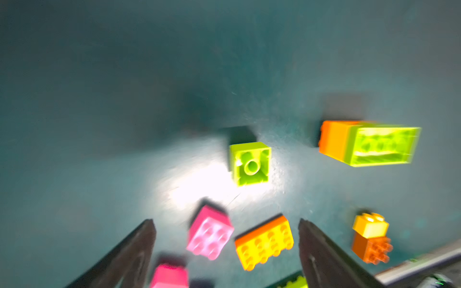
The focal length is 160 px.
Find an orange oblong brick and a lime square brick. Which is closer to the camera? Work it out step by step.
Orange oblong brick: at (263, 243), depth ≈ 17.7 cm
Lime square brick: at (250, 155), depth ≈ 14.1 cm
Depths: 14.1 < 17.7
Closer to the camera: lime square brick
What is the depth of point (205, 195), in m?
0.162
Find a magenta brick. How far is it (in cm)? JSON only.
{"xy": [212, 229], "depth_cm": 15.1}
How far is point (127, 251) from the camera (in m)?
0.070
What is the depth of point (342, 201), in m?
0.204
